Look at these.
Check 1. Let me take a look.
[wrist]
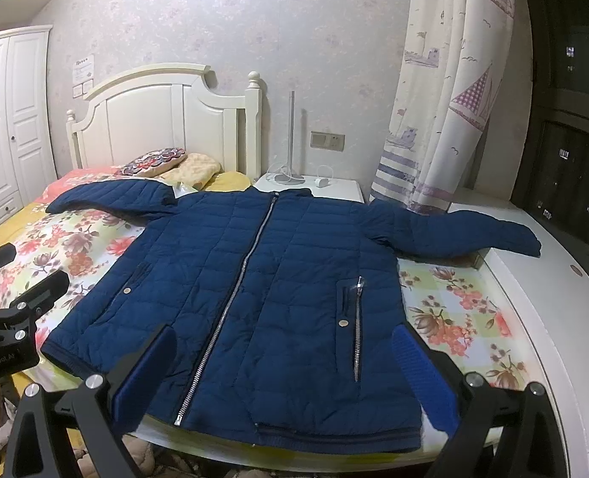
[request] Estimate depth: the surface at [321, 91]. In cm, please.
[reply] 120.6 cm
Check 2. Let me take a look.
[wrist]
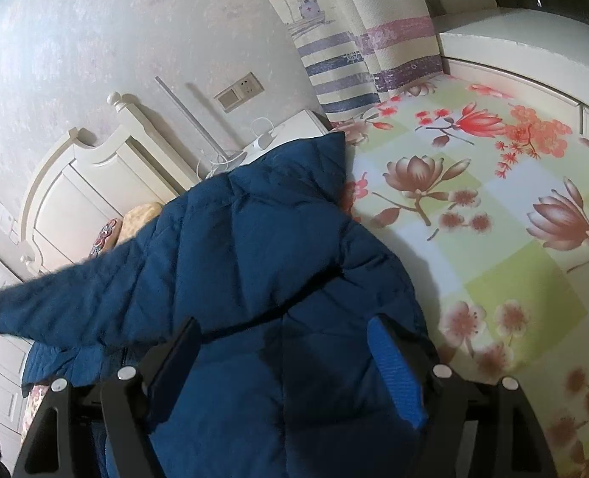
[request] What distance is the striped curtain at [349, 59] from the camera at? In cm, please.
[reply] 55.1 cm
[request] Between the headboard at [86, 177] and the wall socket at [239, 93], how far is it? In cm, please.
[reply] 82.4 cm
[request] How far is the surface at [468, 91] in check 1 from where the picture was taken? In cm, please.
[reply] 47.9 cm
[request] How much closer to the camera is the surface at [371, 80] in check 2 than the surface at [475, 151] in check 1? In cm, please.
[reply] 21.1 cm
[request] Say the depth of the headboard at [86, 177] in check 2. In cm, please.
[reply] 94.2 cm
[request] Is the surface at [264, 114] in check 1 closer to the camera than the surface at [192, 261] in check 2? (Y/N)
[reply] N
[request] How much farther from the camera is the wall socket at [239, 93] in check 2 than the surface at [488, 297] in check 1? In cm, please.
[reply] 46.5 cm
